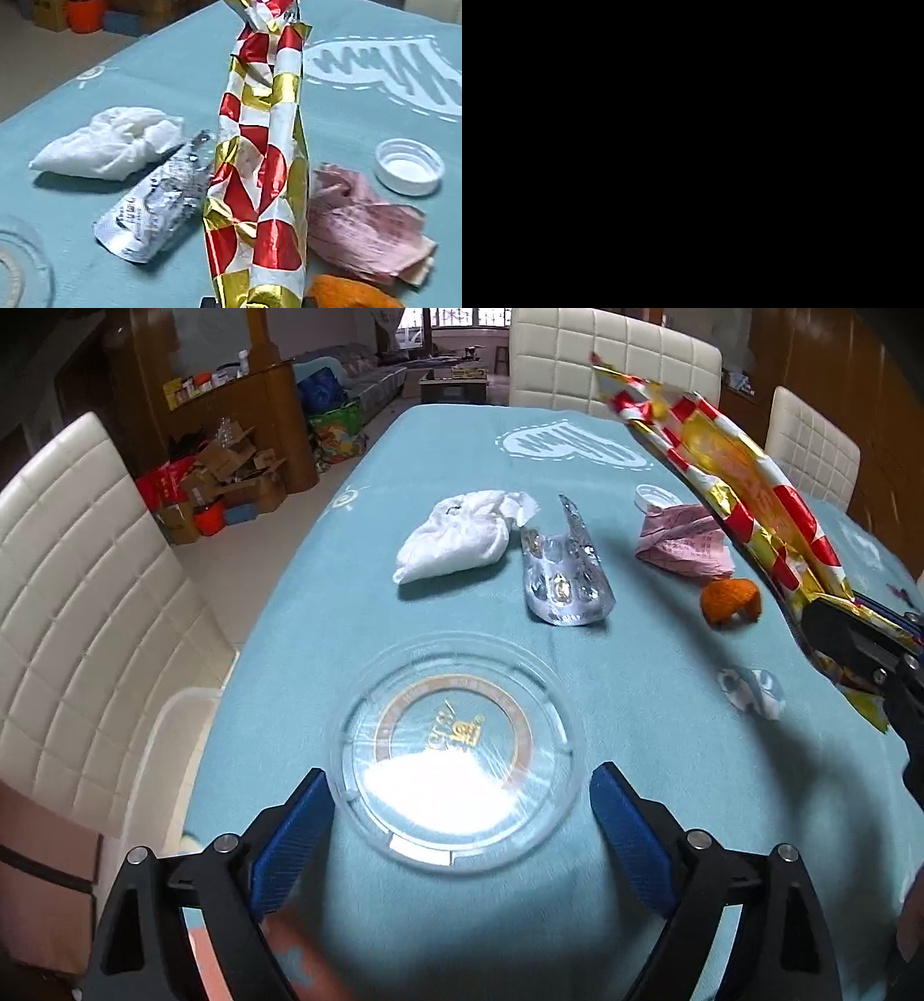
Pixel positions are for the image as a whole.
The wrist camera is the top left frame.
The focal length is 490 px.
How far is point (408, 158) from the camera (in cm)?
27.2
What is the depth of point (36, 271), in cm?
20.7
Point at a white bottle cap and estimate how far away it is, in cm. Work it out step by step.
Pixel: (410, 166)
Endpoints: (374, 156), (443, 179)
Size in the image = sqrt((443 - 374)**2 + (179 - 156)**2) = 73 px
Physical size ~ 4.1 cm
Depth = focal length * physical size / size in the image = 490 * 4.1 / 73 = 27.5 cm
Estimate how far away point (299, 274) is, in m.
0.113
